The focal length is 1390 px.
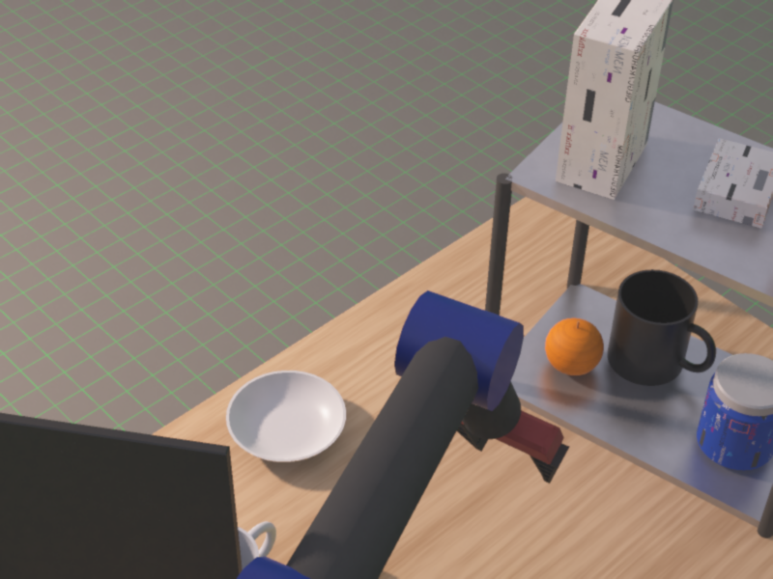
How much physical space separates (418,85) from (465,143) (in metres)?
0.22

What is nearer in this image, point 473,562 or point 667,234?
point 667,234

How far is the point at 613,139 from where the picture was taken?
1.29m

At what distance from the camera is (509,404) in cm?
117.7

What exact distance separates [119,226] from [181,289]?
220 mm

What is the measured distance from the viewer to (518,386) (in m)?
1.56

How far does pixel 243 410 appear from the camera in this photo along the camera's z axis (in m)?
1.52

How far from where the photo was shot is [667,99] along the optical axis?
118.36 inches

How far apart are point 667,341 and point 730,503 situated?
0.611 feet

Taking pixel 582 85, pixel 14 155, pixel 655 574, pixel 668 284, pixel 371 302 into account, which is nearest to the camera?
pixel 582 85

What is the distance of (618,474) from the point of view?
1.48 m

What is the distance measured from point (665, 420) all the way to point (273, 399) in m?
0.43

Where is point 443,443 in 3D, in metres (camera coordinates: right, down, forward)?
(0.042, 0.112, 1.009)

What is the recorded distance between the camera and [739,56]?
10.261ft

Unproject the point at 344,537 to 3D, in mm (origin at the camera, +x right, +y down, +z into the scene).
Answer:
(-27, 160, 897)

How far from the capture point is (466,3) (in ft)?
10.72

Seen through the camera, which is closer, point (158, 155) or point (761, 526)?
point (761, 526)
